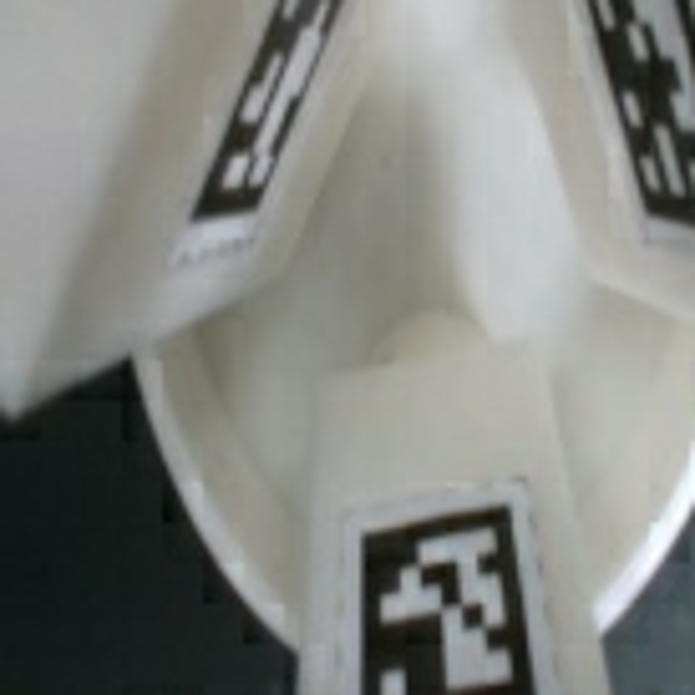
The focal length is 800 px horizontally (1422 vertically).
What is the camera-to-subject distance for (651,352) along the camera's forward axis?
0.480 feet

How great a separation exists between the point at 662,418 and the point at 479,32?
0.171 ft

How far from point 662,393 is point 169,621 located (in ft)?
0.330

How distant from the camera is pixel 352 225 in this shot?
14.9 centimetres

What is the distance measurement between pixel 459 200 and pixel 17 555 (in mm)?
96

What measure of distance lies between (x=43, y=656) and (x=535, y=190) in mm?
112

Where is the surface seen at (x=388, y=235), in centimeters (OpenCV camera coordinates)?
(0.8, -1.2, 14.9)

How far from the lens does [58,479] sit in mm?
162

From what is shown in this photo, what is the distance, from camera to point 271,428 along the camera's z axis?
0.505ft

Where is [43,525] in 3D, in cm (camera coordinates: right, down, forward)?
(-6.0, 2.0, 16.4)

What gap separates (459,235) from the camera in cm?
14.8

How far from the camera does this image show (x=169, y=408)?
14.1cm

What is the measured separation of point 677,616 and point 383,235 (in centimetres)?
7.8

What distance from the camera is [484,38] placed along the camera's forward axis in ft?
0.470

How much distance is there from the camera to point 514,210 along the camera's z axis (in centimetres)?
14.6

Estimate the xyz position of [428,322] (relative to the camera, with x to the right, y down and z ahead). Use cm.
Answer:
(1.5, -0.3, 14.9)

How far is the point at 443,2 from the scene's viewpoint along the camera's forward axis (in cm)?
14.3
